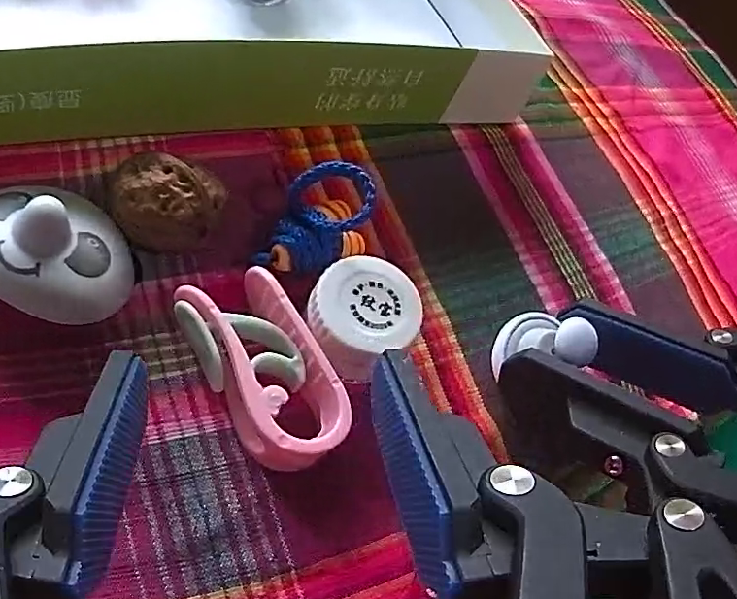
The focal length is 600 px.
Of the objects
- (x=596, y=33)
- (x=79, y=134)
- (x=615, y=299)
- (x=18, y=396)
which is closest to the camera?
(x=18, y=396)

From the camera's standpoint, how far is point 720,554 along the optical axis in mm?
68

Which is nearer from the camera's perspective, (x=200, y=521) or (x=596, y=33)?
(x=200, y=521)

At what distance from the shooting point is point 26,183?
14.2 cm

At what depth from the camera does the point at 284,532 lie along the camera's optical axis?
12.6 centimetres

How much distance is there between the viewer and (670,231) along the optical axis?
0.744 feet

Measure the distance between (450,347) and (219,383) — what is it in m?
0.066

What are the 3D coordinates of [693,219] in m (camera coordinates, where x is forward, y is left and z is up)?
(0.237, -0.146, 0.029)

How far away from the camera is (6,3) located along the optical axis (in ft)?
0.557

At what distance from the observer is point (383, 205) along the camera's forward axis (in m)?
0.182

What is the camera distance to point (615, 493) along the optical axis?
15.8 centimetres

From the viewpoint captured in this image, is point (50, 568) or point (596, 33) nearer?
point (50, 568)

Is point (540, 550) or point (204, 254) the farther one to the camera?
point (204, 254)

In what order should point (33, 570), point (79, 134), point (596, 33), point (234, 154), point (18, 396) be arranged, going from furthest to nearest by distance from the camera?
1. point (596, 33)
2. point (234, 154)
3. point (79, 134)
4. point (18, 396)
5. point (33, 570)

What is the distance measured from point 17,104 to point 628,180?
0.227 meters

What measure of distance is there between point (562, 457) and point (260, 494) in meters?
0.084

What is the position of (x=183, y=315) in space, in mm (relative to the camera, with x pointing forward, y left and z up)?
(128, 41, -4)

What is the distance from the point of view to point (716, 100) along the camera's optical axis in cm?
31.2

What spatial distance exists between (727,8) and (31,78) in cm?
112.4

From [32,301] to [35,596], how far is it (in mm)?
70

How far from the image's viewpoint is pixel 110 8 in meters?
0.185

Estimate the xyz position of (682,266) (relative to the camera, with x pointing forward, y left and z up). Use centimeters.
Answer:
(21.9, -12.8, 0.9)

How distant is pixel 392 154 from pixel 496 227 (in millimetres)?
42
